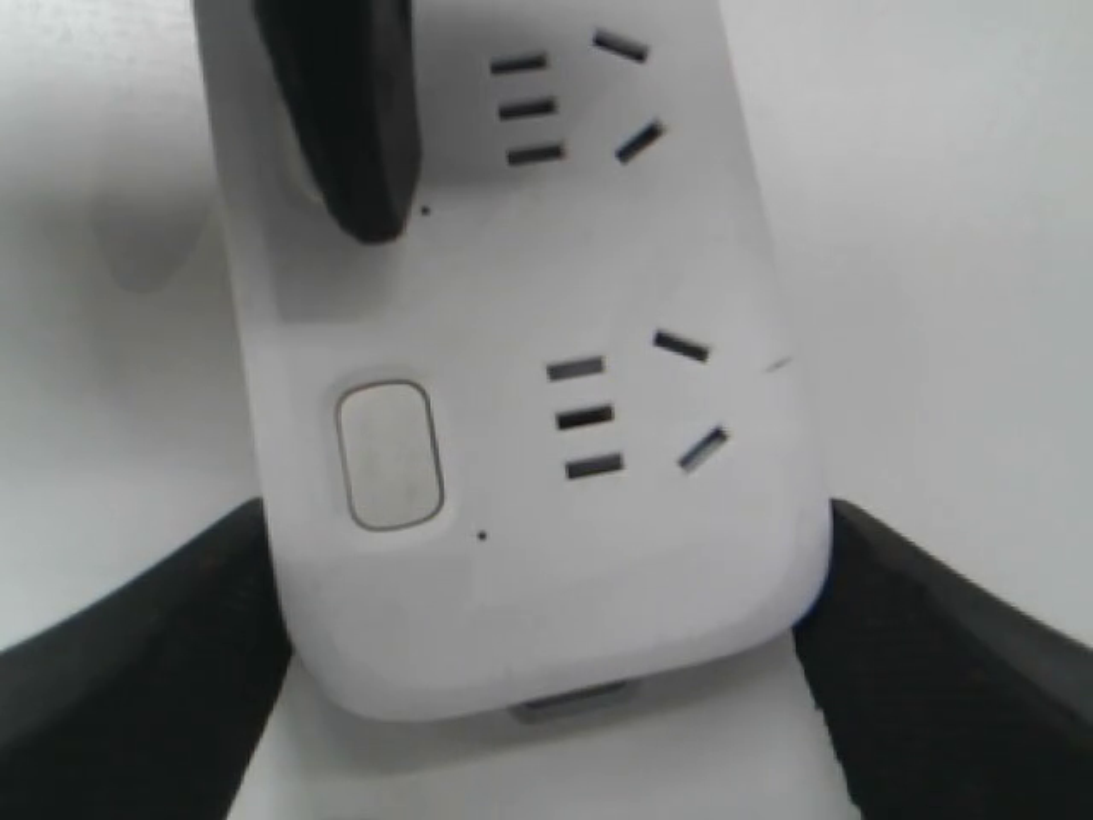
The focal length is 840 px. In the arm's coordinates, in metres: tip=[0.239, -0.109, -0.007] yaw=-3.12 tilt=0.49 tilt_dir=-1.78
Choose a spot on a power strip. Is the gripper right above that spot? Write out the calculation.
Power strip: pixel (537, 453)
Where the gripper would land: (555, 596)
Offset right in the image ≈ -0.005 m
Offset up in the image ≈ 0.020 m
Image right, in the arm's axes = (cos(yaw), sin(yaw)) = (cos(-3.12), sin(-3.12)) = (-1.000, -0.022)
Image up, in the arm's axes = (-sin(yaw), cos(yaw)) = (0.022, -1.000)
Move = offset right × image right + offset up × image up = -0.005 × (-1.000, -0.022) + 0.020 × (0.022, -1.000) = (0.005, -0.020) m
Target = tip + move = (0.239, -0.109) + (0.005, -0.020) = (0.244, -0.129) m
Distance to move = √(0.005² + (-0.020)²) = 0.021 m
Lined up (within 0.02 m)? 0.021 ≥ 0.02, so no
